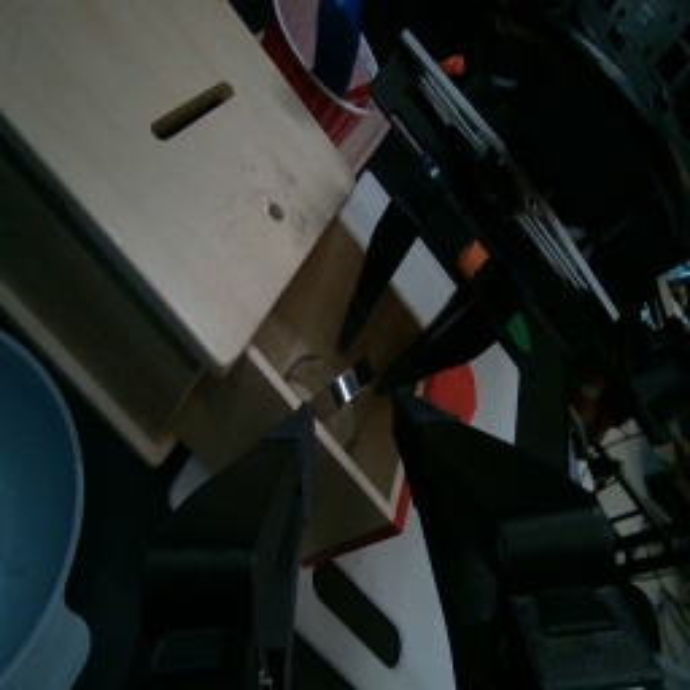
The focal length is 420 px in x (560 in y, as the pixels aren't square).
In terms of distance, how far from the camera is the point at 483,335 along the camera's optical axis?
9.56 inches

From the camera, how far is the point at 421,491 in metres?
0.123

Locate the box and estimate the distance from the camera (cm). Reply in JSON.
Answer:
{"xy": [163, 192], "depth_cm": 17.1}

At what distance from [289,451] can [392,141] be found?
49.1 centimetres

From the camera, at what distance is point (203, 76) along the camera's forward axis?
0.209m

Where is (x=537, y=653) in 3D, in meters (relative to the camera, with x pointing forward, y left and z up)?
(0.065, -0.030, -0.036)

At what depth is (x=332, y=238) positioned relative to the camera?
26.4 centimetres

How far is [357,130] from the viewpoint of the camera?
19.37 inches

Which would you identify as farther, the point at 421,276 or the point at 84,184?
the point at 421,276

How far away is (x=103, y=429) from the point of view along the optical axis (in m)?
0.229

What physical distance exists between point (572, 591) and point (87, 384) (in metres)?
0.234

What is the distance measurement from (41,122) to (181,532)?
14.1cm

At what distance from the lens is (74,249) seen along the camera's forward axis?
0.582ft

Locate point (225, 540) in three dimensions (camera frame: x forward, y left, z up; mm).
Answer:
(74, 21, -26)

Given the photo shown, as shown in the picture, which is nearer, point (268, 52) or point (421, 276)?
point (268, 52)

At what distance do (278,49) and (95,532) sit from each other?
24.4cm

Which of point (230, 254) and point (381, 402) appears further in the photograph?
point (381, 402)

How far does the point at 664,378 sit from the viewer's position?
70.5 cm
